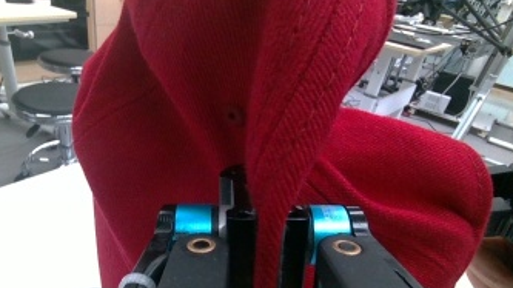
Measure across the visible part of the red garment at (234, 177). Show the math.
Actual size ~ 14.5 cm
Opposite edges: (87, 177), (489, 177)
Size in pixels = 489 - 87 = 402 px
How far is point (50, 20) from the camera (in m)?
1.34
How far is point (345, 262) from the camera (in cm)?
6.9
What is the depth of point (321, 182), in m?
0.11
